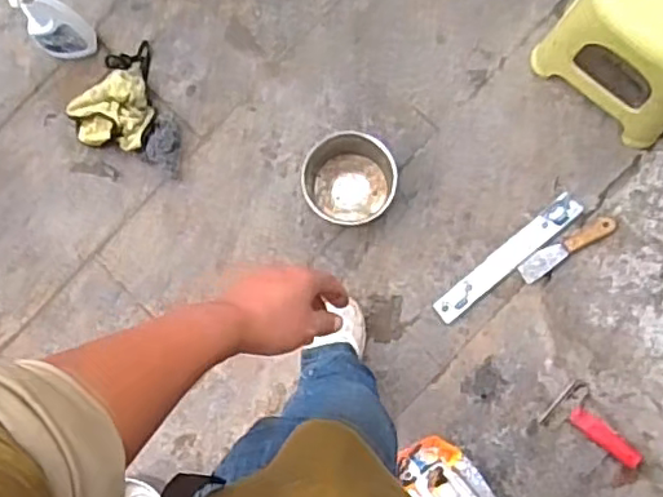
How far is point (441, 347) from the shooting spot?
129.2 cm

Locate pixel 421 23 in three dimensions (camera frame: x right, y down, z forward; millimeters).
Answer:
(169, -421, 1397)

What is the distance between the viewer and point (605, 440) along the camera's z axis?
1244 mm

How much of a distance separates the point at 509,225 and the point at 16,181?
926mm

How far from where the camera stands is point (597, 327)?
4.125 feet

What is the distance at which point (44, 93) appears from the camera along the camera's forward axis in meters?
1.399

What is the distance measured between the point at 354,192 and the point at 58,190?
0.555m

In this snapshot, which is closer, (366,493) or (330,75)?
(366,493)

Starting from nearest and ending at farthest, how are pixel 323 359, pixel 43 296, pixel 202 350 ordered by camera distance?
pixel 202 350 → pixel 323 359 → pixel 43 296

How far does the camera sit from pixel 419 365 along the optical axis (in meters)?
1.289

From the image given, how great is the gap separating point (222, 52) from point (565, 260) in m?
0.749

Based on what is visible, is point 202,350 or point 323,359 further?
point 323,359

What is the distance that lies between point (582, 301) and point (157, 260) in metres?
0.764

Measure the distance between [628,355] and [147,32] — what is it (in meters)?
1.058

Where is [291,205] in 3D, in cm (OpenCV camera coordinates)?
(-7.5, -7.7, 133.8)

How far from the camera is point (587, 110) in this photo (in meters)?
1.378

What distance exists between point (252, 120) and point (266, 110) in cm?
3.3

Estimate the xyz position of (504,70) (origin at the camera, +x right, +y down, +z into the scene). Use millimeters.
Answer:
(322, -330, 1383)

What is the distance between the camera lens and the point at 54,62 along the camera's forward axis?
4.616 ft

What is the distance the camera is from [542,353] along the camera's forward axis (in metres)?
1.284

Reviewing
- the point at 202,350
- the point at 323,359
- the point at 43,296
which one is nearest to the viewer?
the point at 202,350

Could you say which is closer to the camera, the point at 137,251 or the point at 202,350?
the point at 202,350

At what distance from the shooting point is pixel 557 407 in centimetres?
127.2
